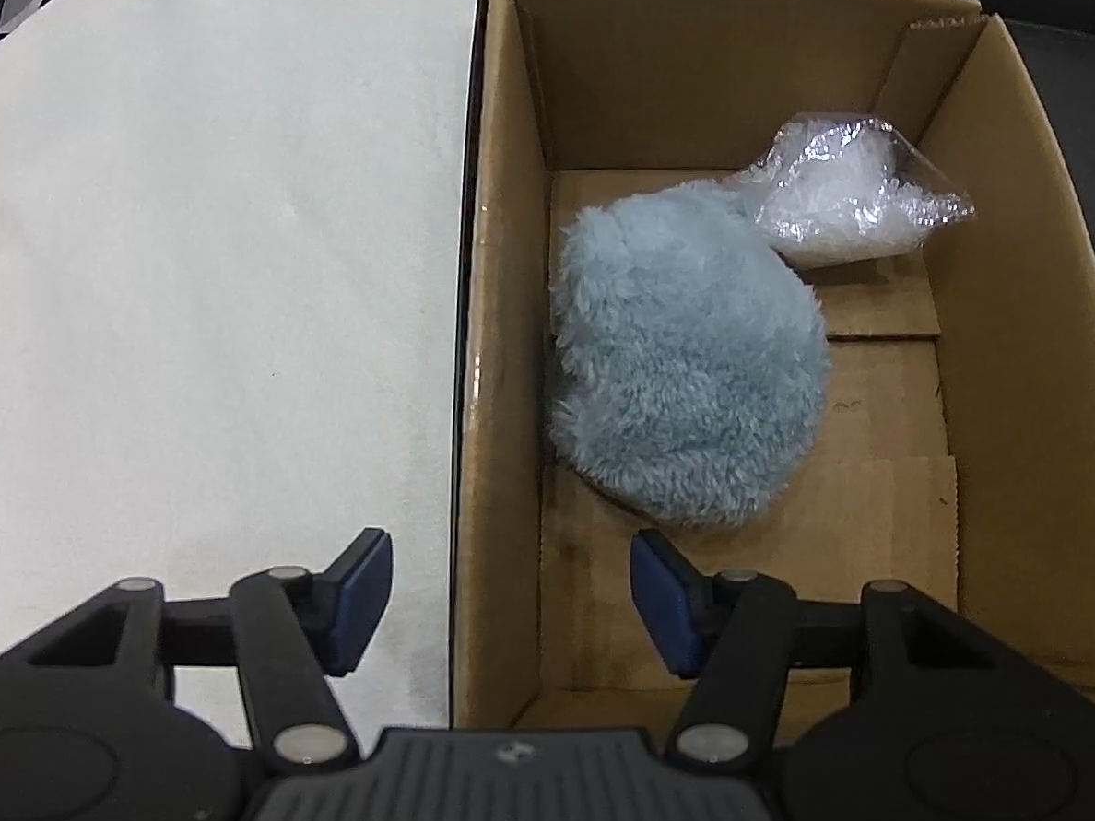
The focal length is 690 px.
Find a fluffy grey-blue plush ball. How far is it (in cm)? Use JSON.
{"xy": [691, 399], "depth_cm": 13.8}
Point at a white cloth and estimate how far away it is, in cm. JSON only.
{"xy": [133, 308], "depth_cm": 27.1}
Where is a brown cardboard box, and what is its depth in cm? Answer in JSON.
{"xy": [968, 465], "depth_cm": 17.3}
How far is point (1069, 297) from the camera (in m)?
0.123
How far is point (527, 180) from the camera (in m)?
0.177
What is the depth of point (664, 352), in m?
0.138
